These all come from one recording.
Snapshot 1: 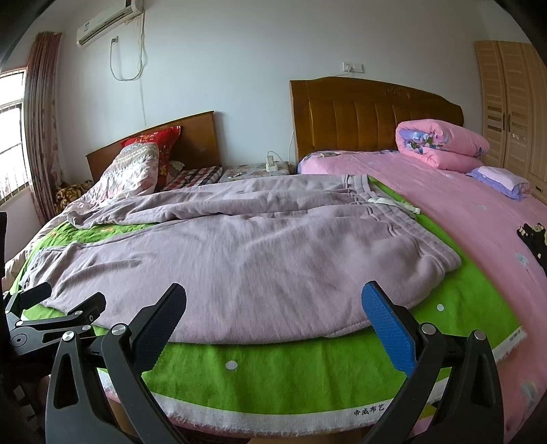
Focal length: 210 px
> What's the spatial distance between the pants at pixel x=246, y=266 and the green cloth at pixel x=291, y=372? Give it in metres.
0.141
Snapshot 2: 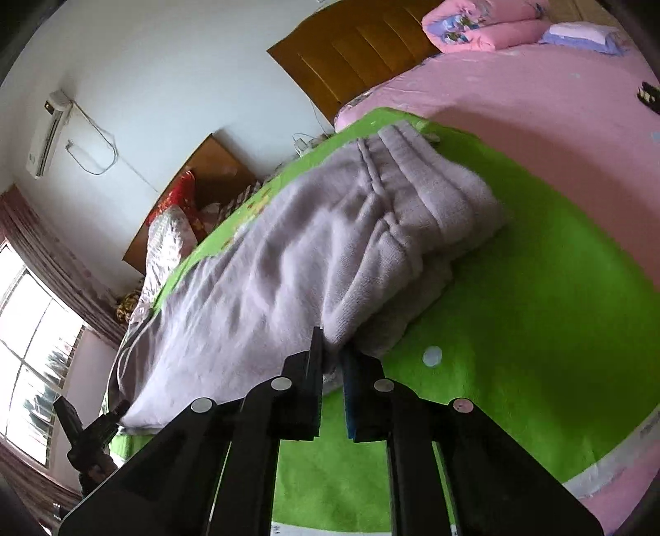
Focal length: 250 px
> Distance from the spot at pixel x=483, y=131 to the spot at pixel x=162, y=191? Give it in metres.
2.006
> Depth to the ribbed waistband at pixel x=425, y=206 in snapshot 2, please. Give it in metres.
0.122
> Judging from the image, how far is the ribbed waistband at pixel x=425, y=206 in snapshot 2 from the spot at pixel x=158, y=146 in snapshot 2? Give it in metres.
1.948
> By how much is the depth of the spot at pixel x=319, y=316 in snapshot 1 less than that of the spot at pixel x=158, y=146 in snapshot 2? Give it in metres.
1.138
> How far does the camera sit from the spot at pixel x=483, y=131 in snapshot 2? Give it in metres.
0.325
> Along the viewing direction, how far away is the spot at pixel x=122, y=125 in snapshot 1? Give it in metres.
1.417
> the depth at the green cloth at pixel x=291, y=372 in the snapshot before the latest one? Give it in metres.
0.138
